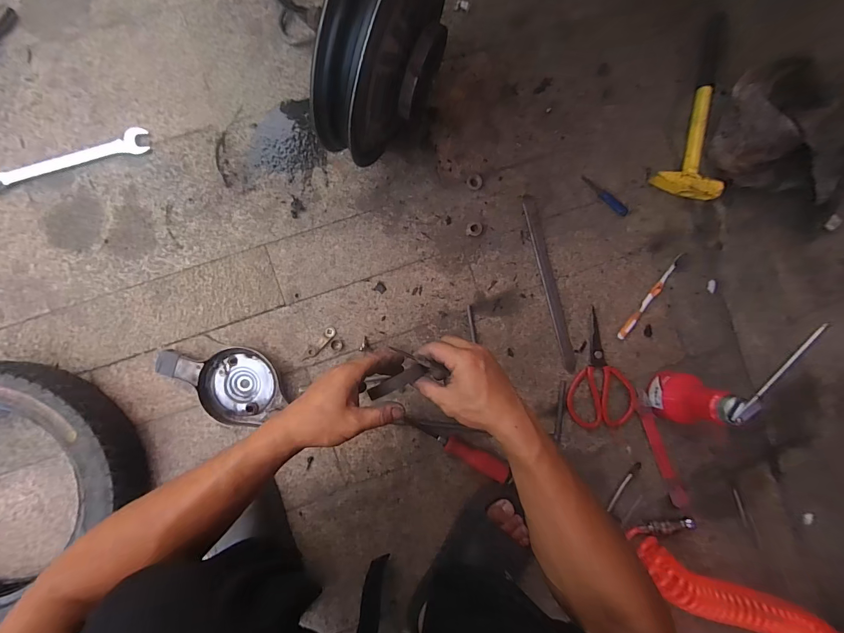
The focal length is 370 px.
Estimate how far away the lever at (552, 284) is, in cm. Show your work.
Edge pixels: (525, 195), (572, 374)
True size parallel to the image plane: about 30.2 cm
Size in the image = sqrt((572 - 525)^2 + (374 - 195)^2) = 185 px
Depth = focal length * true size / size in the image = 370 * 30.2 / 185 = 60.4 cm
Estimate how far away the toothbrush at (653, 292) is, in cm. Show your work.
Edge pixels: (681, 255), (618, 338)
True size parallel to the image plane: about 17.1 cm
Size in the image = sqrt((681 - 618)^2 + (338 - 255)^2) = 104 px
Depth = focal length * true size / size in the image = 370 * 17.1 / 104 = 60.8 cm
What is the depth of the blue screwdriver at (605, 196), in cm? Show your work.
Edge pixels: (583, 176), (627, 215)
True size parallel to the image plane: about 9.6 cm
Size in the image = sqrt((627 - 583)^2 + (215 - 176)^2) = 59 px
Depth = focal length * true size / size in the image = 370 * 9.6 / 59 = 60.2 cm
